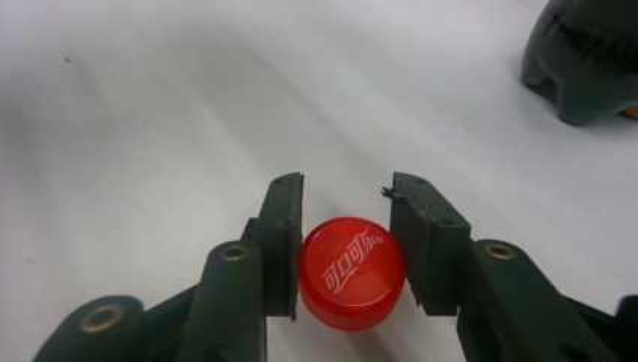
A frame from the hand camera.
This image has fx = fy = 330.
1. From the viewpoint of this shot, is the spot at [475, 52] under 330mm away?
Yes
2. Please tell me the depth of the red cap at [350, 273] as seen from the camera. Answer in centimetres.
The red cap at [350, 273] sits about 7.2cm away.
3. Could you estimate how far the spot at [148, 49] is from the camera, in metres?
That's 0.196m.
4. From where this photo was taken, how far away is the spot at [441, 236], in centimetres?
It's about 6.8cm away.
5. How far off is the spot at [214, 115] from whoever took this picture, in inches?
Maybe 6.4in.
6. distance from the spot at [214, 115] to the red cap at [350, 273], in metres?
roughly 0.119m
